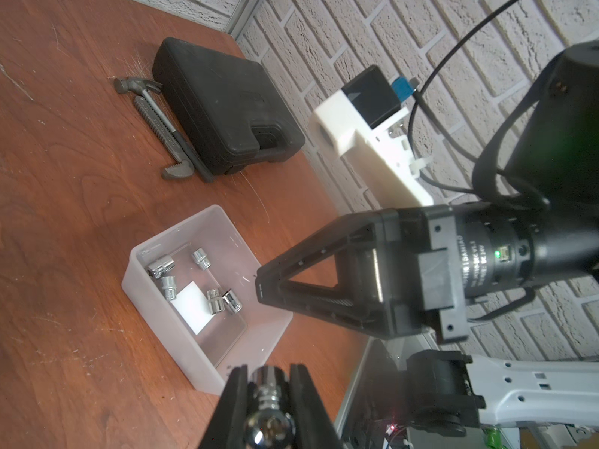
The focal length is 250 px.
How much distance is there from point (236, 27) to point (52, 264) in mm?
683

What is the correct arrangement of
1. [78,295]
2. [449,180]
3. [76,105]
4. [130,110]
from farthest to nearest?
[449,180] → [130,110] → [76,105] → [78,295]

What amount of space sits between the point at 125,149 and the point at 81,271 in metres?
0.15

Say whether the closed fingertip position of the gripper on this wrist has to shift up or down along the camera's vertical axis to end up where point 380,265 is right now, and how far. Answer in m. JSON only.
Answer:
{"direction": "up", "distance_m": 0.031}

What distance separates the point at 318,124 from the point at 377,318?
0.385ft

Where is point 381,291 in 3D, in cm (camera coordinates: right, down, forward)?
(4.4, 3.5, 14.5)

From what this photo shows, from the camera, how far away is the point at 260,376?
8.0 centimetres

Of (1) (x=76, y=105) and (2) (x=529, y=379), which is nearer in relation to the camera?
(1) (x=76, y=105)

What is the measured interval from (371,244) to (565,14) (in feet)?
1.77

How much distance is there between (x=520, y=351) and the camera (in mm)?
607

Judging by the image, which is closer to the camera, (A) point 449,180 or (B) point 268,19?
(A) point 449,180

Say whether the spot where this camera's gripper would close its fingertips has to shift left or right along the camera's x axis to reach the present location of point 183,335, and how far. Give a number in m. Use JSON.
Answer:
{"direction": "left", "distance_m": 0.081}

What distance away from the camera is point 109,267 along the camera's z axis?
226 millimetres

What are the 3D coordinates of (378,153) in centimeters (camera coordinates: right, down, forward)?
(4.6, -3.9, 15.8)

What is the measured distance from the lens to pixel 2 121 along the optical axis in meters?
0.21

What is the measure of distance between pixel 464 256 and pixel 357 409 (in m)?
0.34

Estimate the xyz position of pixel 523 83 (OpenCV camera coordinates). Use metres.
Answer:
(0.371, -0.221, 0.475)

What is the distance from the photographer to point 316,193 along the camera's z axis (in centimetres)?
59.7

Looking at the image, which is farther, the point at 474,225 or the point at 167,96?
the point at 167,96

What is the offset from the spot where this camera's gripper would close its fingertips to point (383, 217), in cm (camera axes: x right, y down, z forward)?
(5.7, -5.6, 5.5)

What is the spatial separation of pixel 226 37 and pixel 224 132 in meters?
0.42

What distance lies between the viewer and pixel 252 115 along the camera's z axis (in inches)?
15.89

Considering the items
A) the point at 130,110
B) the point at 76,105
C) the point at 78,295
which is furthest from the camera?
the point at 130,110

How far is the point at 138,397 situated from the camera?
202mm

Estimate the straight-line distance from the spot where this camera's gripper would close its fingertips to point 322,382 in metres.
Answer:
0.32

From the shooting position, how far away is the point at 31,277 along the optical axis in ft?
0.60

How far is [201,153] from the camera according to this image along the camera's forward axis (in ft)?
1.18
